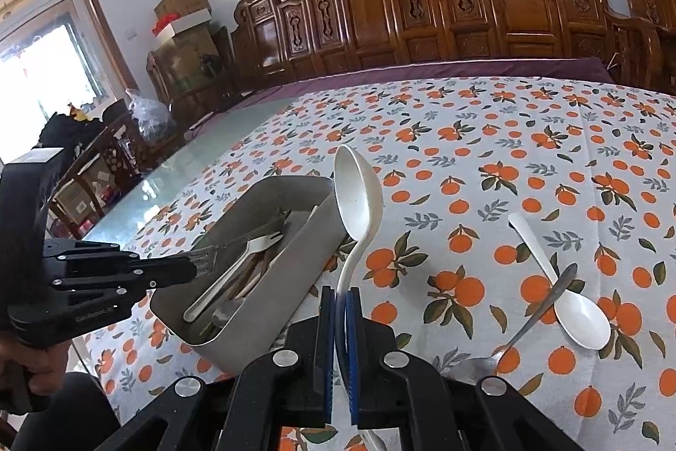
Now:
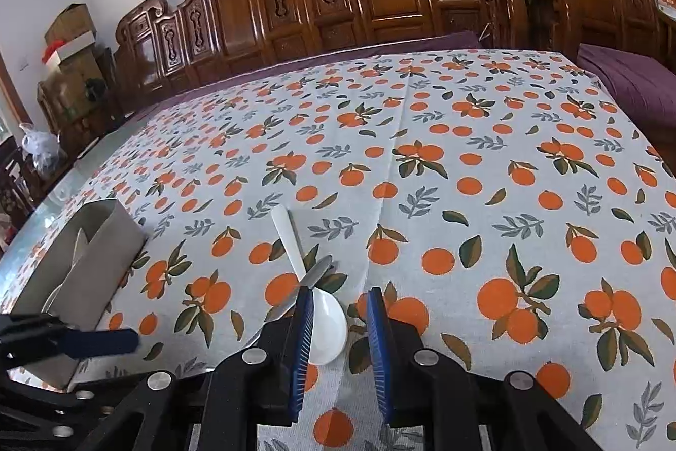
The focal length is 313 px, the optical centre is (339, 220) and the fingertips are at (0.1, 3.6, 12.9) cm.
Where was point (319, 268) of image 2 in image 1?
[568, 274]
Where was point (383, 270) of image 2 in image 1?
[610, 280]
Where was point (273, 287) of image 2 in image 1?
[526, 287]
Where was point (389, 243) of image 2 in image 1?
[609, 259]
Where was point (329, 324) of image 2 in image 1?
[586, 321]
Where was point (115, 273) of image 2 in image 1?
[322, 256]
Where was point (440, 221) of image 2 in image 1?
[638, 247]
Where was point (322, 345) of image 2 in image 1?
[582, 338]
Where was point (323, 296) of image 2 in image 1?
[578, 297]
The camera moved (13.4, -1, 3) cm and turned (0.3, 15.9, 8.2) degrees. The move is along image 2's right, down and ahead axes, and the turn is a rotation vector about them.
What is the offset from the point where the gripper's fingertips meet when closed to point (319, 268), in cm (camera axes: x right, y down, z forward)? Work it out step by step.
Match in image 1: (568, 274)
Lens distortion: too large to triangulate
Estimated depth ≈ 20.3 cm
Right of the camera = (x - centre x) * depth / focal length = (319 - 339) * 20.3 / 313 = -1.3 cm
Down from the camera = (y - centre y) * depth / focal length = (268 - 220) * 20.3 / 313 = 3.1 cm
From the fingertips = (right, down, depth) - fingertips = (-1.3, 3.1, 20.3) - (0.1, 3.6, 12.9) = (-1.4, -0.5, 7.4) cm
Would closing now pinch that exact spot? no
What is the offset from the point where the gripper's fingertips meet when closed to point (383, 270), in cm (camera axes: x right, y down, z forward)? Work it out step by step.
Match in image 1: (610, 280)
Lens distortion: too large to triangulate
Estimated depth ≈ 19.8 cm
Right of the camera = (x - centre x) * depth / focal length = (383 - 339) * 19.8 / 313 = 2.8 cm
Down from the camera = (y - centre y) * depth / focal length = (270 - 220) * 19.8 / 313 = 3.2 cm
From the fingertips = (right, down, depth) - fingertips = (2.8, 3.2, 19.8) - (0.1, 3.6, 12.9) = (2.7, -0.4, 6.9) cm
Would closing now pinch that exact spot? no
